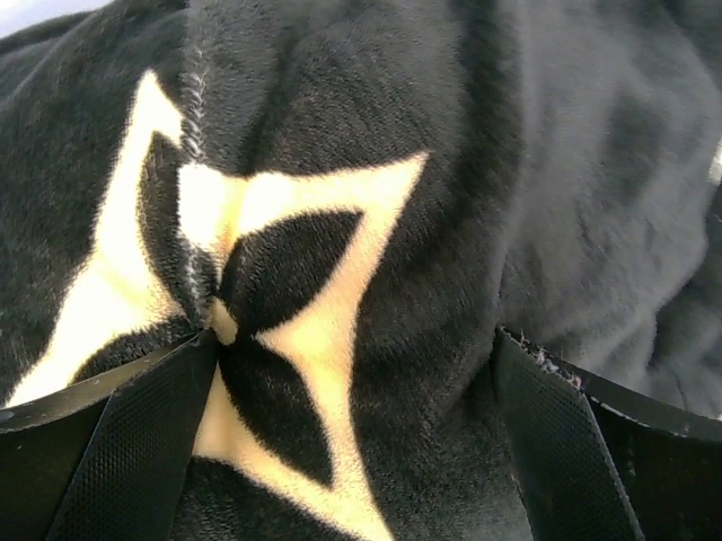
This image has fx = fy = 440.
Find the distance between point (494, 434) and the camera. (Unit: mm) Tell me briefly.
Roughly 138 millimeters from the viewpoint.
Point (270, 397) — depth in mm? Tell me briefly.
Roughly 137 millimeters from the viewpoint.
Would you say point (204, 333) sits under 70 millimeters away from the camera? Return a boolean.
False
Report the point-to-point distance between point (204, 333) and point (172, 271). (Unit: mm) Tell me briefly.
21 millimeters or so.
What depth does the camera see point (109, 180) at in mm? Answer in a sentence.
Its depth is about 132 millimeters.
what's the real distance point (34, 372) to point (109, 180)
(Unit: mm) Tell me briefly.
Straight line: 58 millimeters.
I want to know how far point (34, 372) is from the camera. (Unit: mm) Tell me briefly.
Looks like 121 millimeters.
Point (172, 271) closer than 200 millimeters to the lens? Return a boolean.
True
